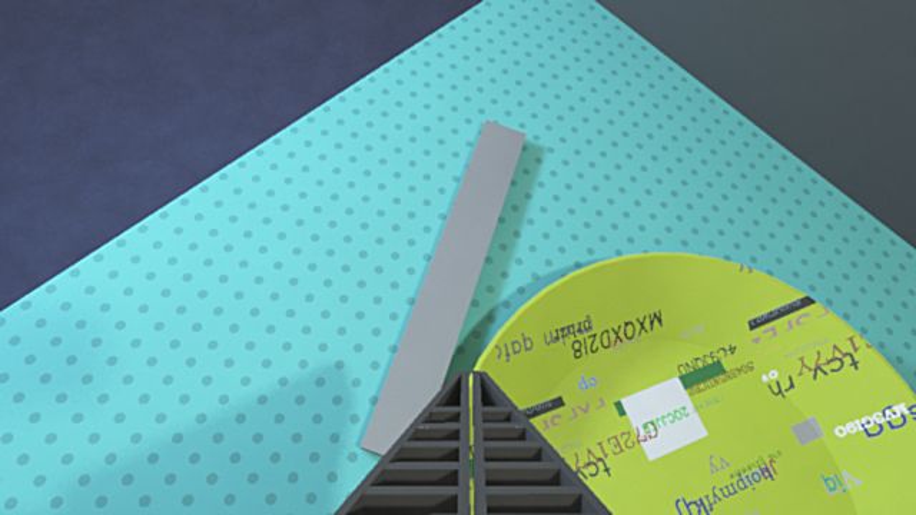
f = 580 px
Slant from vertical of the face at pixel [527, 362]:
53°
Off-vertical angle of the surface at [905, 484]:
53°
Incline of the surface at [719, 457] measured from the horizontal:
0°
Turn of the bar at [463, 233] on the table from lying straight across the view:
72°
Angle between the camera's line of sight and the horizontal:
63°
